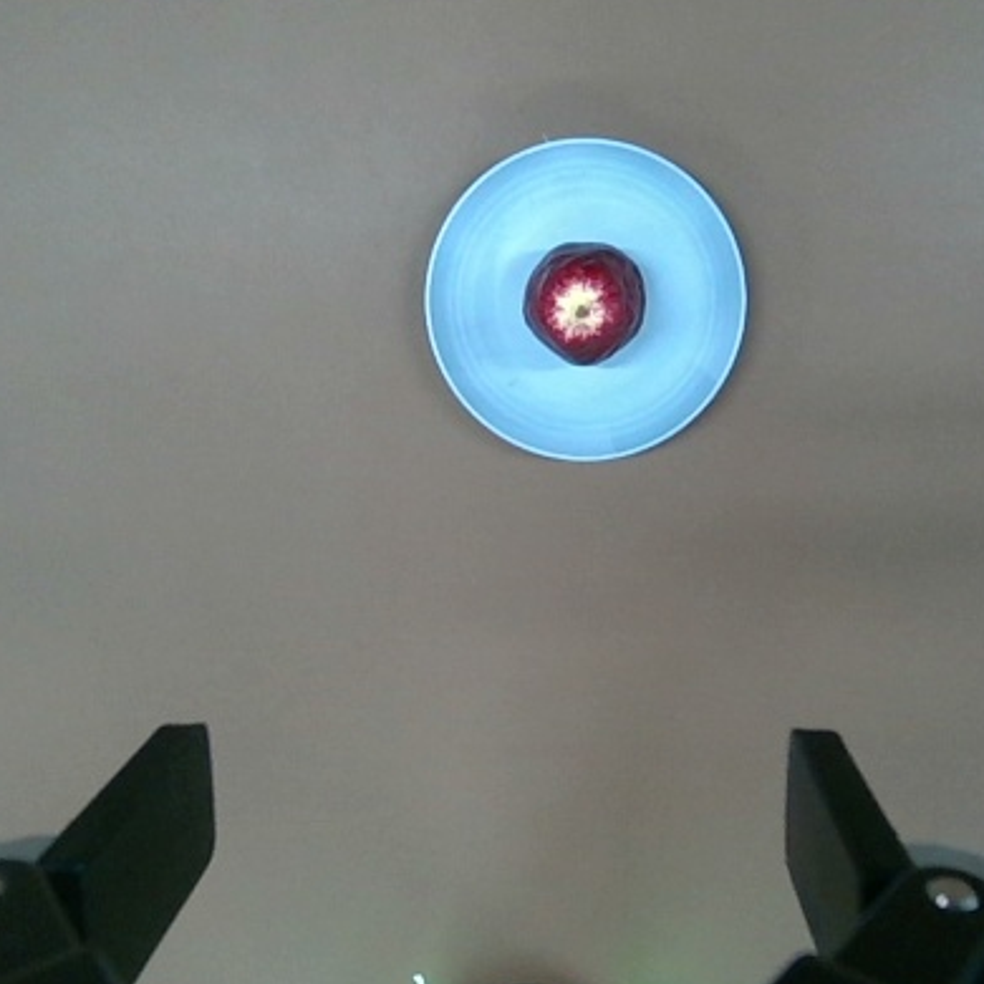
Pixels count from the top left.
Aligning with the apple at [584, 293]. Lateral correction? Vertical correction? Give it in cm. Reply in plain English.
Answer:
Move the gripper 2.3 cm to the right and 9.7 cm up.
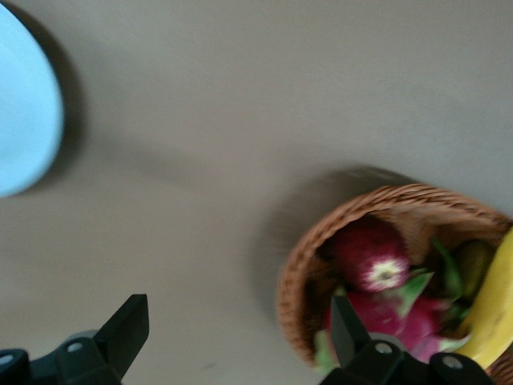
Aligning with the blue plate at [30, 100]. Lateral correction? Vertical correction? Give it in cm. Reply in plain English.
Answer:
Move the gripper 21.2 cm to the left and 14.2 cm up.
